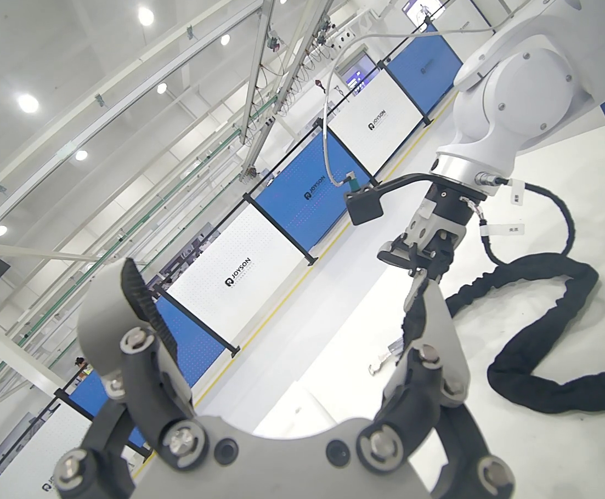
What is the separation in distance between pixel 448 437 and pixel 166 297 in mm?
2956

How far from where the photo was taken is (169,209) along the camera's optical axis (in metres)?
5.11

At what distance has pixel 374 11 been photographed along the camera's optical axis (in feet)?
17.05

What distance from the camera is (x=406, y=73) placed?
12.867 ft

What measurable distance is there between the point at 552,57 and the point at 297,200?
9.876 feet

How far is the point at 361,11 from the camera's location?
208.61 inches

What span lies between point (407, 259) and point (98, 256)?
235.02 inches

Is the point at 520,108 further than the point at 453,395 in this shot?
Yes

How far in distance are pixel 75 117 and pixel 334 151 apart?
3.26 m

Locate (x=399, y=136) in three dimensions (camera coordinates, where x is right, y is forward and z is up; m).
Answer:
(1.348, 3.836, 1.582)

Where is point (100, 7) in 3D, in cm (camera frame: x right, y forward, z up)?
(-222.7, 266.7, 270.9)

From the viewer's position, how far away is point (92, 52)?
9.518ft

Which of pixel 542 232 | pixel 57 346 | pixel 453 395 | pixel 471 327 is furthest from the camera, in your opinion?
pixel 57 346

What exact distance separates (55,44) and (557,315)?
4.34 metres

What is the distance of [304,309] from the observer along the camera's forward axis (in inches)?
93.74

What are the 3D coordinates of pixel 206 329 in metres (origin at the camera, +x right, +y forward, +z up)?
(-1.032, 2.712, -0.857)

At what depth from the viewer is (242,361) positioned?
98.80 inches

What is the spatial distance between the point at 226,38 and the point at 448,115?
11.994 ft

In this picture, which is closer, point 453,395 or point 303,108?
point 453,395

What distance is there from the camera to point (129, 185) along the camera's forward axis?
15.740 ft

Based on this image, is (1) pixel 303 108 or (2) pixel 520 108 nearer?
(2) pixel 520 108

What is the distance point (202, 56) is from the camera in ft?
13.81

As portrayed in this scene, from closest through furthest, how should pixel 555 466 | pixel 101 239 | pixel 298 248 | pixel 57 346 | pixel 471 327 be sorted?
pixel 555 466
pixel 471 327
pixel 298 248
pixel 57 346
pixel 101 239
